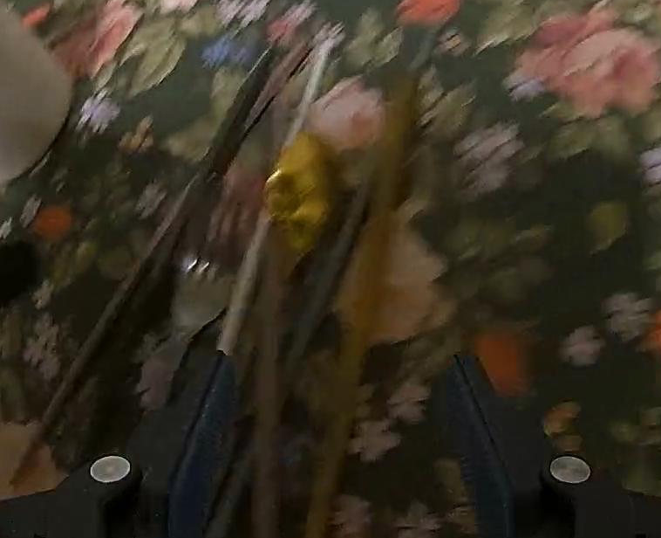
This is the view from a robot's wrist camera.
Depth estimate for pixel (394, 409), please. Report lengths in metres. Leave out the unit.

0.171

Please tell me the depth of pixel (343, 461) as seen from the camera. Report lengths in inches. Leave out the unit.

6.8

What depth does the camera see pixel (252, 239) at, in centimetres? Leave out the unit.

20.6

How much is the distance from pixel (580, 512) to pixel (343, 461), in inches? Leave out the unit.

4.6

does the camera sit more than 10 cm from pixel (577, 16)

Yes

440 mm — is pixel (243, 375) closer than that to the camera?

Yes

